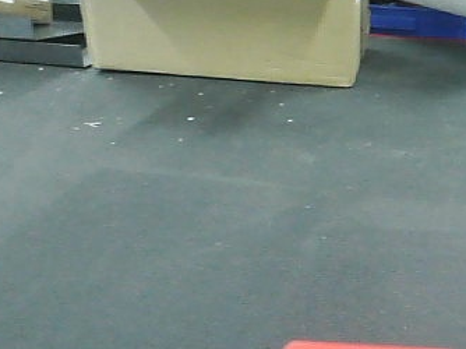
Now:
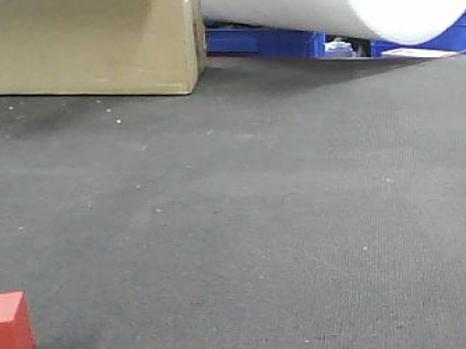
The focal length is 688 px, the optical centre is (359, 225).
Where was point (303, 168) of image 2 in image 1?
[448, 199]
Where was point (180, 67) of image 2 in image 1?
[345, 62]
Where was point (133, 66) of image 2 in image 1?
[304, 59]
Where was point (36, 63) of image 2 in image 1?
[223, 51]
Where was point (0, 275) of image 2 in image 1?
[206, 295]
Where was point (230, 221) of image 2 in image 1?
[382, 258]
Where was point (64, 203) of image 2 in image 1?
[250, 219]
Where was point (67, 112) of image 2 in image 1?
[247, 103]
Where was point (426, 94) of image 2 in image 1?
out of view
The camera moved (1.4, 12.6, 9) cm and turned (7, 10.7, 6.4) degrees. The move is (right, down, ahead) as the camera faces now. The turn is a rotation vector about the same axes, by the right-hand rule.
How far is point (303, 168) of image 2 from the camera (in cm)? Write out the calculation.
Same point in image 1: (448, 199)
Lens distortion: small
Corrected for the turn = (448, 199) rotated by (-7, -10.7, -6.4) degrees = (320, 281)
Shift in y = 281 - 168 = 113 px
Pixels from centre = 281 - 225 = 56 px
Depth = (focal length × move down - pixels from centre × move ahead) / shift = (688 × 12.6 - 56 × 9) / 113 = (8668.8 - 504) / 113 = 8164.8 / 113 = 72.3 cm
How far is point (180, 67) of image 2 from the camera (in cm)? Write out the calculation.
Same point in image 1: (345, 62)
Lens distortion: small
Corrected for the turn = (345, 62) rotated by (-7, -10.7, -6.4) degrees = (203, 156)
Shift in y = 156 - 67 = 89 px
Pixels from centre = 156 - 225 = -69 px
Depth = (focal length × move down - pixels from centre × move ahead) / shift = (688 × 12.6 - (-69) × 9) / 89 = (8668.8 - (-621)) / 89 = 9289.8 / 89 = 104.4 cm
